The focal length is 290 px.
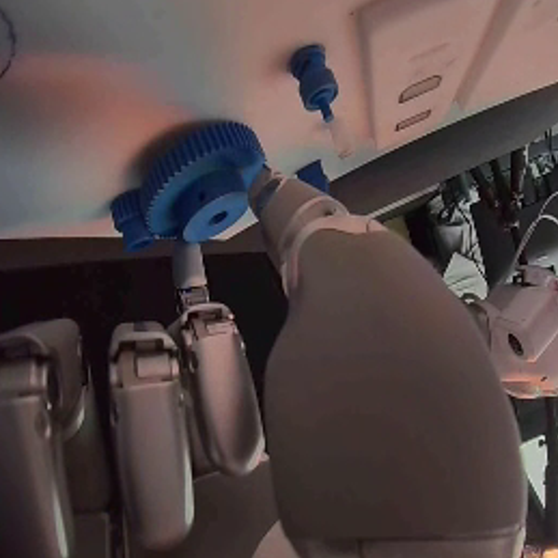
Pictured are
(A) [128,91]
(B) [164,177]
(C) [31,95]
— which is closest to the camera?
(C) [31,95]

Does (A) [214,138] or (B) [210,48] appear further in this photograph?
(A) [214,138]

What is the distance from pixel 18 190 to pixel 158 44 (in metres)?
0.074

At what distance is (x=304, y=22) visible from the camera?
0.260 feet

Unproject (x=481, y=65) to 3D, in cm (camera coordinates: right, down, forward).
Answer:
(10.7, -9.1, 11.7)

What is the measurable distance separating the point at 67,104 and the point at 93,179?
0.044 meters

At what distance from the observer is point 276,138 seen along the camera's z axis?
0.148 meters

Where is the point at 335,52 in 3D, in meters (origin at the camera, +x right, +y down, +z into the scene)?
(0.021, -0.069, 0.097)

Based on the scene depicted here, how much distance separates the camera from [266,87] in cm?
10.5

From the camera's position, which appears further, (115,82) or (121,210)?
(121,210)

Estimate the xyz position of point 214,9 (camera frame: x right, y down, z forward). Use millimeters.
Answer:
(-17, -57, 64)

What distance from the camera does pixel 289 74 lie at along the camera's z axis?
0.102m

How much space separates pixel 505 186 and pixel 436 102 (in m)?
0.664

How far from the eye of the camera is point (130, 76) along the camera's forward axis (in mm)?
71

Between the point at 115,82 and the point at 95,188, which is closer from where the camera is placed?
the point at 115,82

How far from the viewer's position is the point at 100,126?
0.083m

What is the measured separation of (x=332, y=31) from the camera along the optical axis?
86 mm

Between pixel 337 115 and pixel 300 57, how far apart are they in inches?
2.26

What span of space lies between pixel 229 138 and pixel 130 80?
0.047 meters

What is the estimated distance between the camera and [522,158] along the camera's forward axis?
1.680ft

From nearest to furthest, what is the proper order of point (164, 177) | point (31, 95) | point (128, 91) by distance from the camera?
point (31, 95) → point (128, 91) → point (164, 177)

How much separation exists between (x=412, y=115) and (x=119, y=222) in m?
0.169

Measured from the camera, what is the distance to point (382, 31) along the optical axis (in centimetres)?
8.1
